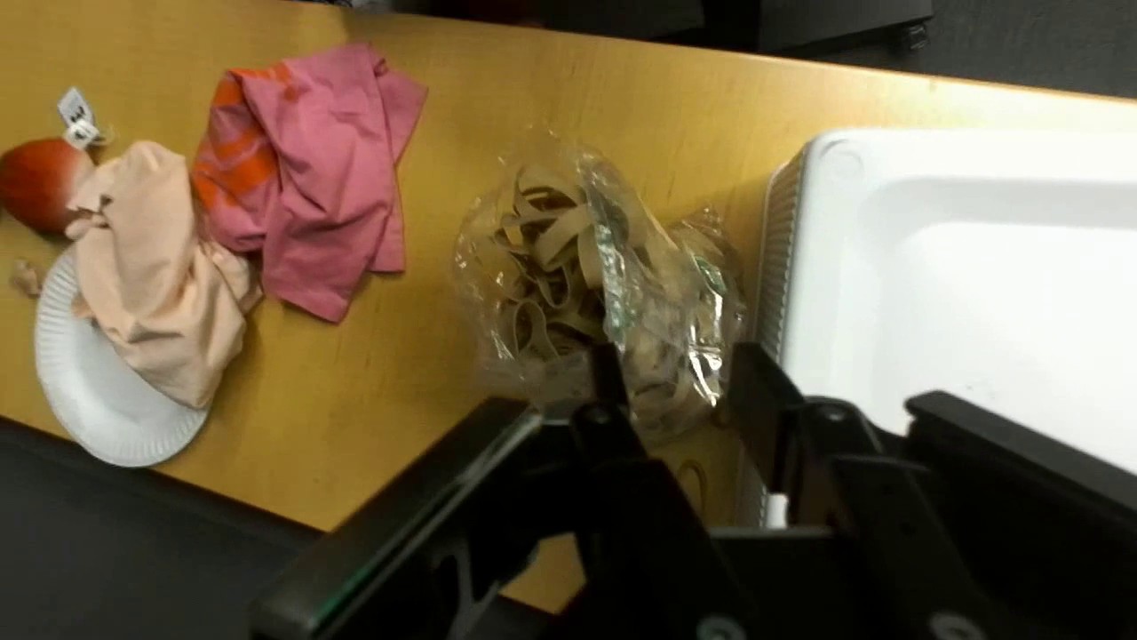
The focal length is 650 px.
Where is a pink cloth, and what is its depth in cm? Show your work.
Pixel: (337, 177)
Opposite edges: (287, 302), (319, 53)
Apparent span = sqrt((319 - 287)^2 + (302 - 53)^2) = 251 px
Physical span: about 20.9 cm
Depth = focal length * physical span / apparent span = 650 * 20.9 / 251 = 54.1 cm
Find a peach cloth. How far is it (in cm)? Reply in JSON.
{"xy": [163, 275], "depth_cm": 52.9}
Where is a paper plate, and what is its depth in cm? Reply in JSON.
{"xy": [107, 400], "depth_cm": 64.3}
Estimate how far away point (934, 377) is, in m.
0.314
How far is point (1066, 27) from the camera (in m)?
1.084
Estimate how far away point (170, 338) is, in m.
0.527
